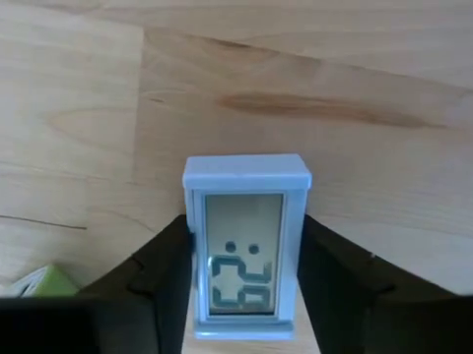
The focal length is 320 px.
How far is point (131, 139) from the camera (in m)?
0.088
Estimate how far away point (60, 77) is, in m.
0.081
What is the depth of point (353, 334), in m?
0.068
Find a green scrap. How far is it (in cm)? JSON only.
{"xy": [47, 281], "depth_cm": 10.1}
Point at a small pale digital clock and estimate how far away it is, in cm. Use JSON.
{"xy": [246, 245], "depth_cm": 9.7}
